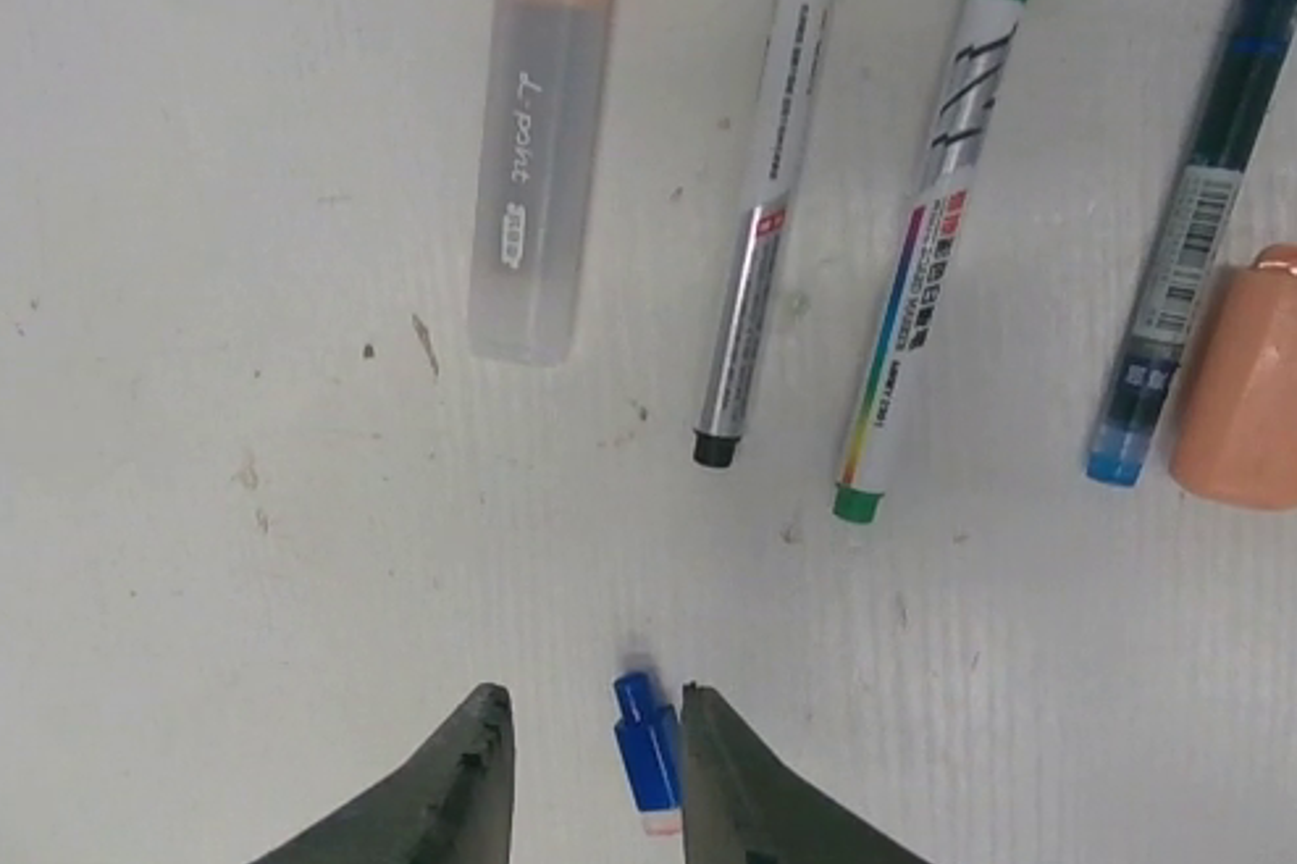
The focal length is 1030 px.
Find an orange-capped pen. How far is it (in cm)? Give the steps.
Position in the image: (539, 172)
Endpoints: (480, 149), (595, 159)
Size in pixels = √((595 − 480)² + (159 − 149)²) = 115 px
Physical size ≈ 2.5 cm
Distance from the camera = focal length × physical size / size in pixels = 1030 × 2.5 / 115 = 22.4 cm
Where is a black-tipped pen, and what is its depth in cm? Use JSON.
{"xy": [767, 198], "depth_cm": 20.1}
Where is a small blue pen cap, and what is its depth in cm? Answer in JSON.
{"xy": [647, 747], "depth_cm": 24.6}
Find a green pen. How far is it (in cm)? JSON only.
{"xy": [941, 224], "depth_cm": 19.2}
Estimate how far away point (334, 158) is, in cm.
24.1
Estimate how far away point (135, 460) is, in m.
0.290
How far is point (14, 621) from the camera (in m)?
0.328
